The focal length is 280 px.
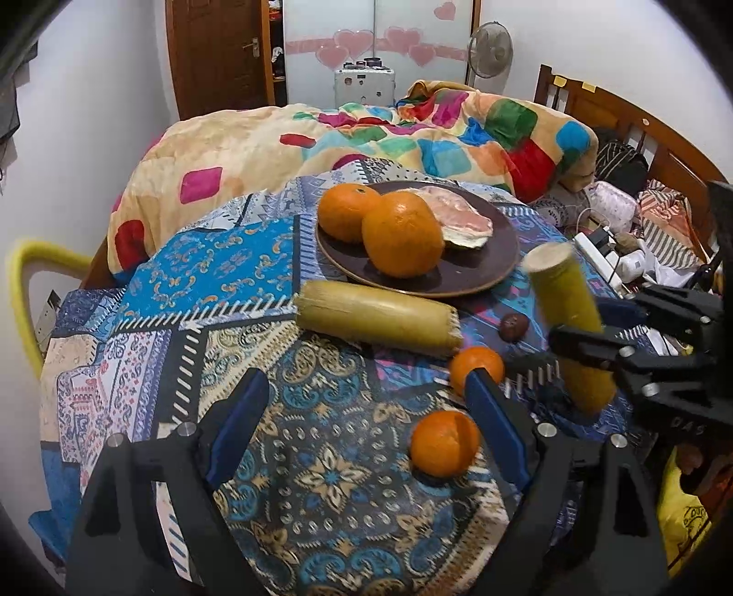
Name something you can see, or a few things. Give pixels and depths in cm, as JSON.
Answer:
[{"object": "dark little fruit", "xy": [513, 327], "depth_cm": 18.6}, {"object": "small orange", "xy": [443, 443], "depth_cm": 11.8}, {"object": "brown plate", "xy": [497, 271], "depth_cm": 21.8}, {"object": "peeled pomelo", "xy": [463, 220], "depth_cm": 24.5}]

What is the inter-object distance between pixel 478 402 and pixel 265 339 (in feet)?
0.502

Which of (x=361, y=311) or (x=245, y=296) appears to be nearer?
(x=361, y=311)

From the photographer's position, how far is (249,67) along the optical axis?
64.28 inches

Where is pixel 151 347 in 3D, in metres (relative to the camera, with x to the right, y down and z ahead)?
(-0.184, 0.044, 0.185)

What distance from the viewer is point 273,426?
5.94 inches

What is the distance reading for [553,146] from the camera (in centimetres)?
48.1

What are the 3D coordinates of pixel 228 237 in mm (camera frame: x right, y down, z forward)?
(-150, -63, 273)

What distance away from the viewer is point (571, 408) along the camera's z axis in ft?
0.481

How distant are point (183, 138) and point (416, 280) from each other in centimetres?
67.2

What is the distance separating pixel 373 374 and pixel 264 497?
0.104 m

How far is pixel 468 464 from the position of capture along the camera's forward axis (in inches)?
4.55

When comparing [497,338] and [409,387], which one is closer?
[409,387]

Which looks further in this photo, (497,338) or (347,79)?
(347,79)

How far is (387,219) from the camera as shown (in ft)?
0.612

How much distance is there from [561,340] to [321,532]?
0.531 feet

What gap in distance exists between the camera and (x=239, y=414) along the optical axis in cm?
8.1

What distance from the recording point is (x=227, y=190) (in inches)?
17.36
